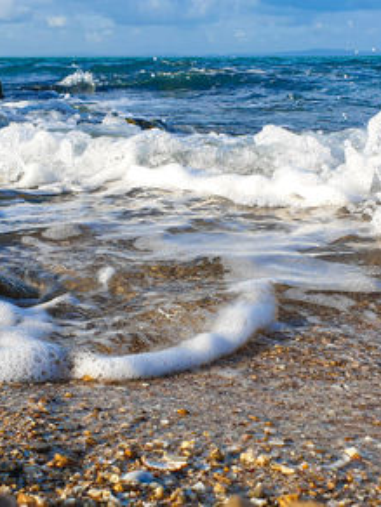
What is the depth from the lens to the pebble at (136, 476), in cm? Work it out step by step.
Opposite edges: (121, 476), (154, 476)
Actual span across the view ~ 7.4 cm
Apparent span = 154 - 121 = 33 px
Focal length ~ 650 px
Distance from the camera = focal length * actual span / apparent span = 650 * 7.4 / 33 = 145.8 cm
